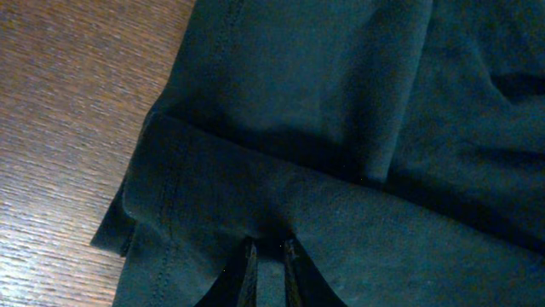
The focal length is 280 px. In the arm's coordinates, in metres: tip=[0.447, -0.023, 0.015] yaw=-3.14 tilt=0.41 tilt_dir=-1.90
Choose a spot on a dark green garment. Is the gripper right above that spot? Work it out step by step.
Dark green garment: pixel (343, 129)
Going straight down, the gripper lands at: (270, 251)
Error right in the image ≈ 0.031 m
Error up in the image ≈ 0.043 m
Image right, in the arm's axes = (cos(yaw), sin(yaw)) = (cos(-3.14), sin(-3.14)) = (-1.000, -0.002)
Image up, in the arm's axes = (-sin(yaw), cos(yaw)) = (0.002, -1.000)
Move = error right · image right + error up · image up = 0.031 · (-1.000, -0.002) + 0.043 · (0.002, -1.000) = (-0.031, -0.043) m
Goal = tip + move = (0.447, -0.023) + (-0.031, -0.043) = (0.416, -0.066) m
Distance to move = √((-0.031)² + (-0.043)²) = 0.053 m
Lined up (within 0.02 m)? 0.053 ≥ 0.02, so no
